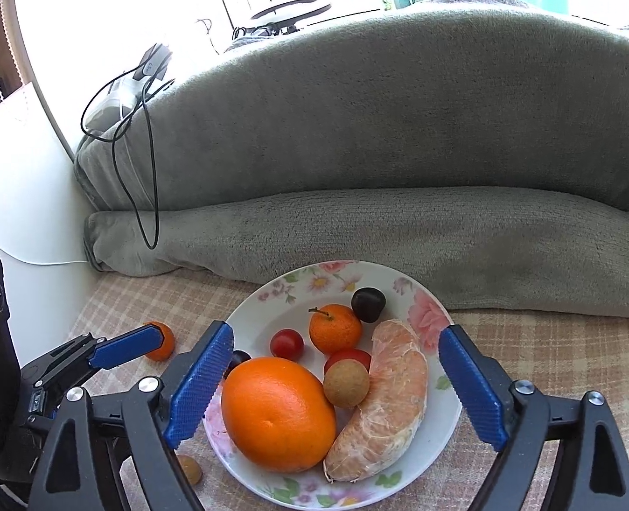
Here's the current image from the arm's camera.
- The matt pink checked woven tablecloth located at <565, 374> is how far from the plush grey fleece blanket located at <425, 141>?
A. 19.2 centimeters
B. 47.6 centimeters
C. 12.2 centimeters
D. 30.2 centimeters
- A
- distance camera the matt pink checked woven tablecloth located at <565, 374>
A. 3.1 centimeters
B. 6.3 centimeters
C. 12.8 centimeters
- C
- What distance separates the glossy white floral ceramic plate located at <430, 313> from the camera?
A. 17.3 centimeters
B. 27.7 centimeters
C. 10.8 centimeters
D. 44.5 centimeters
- A
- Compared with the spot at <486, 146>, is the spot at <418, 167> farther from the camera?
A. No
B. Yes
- B
